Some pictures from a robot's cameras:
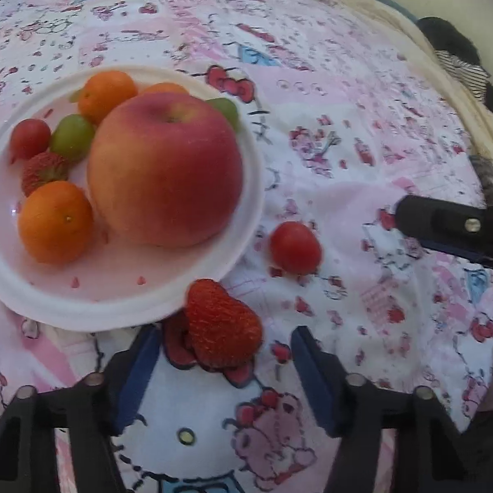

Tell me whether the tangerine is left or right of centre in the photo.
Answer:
left
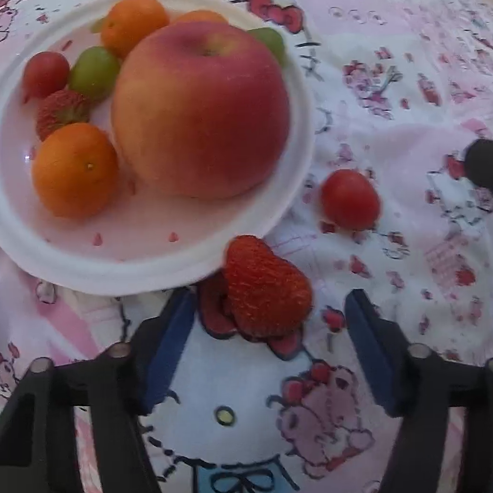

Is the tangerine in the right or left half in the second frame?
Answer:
left
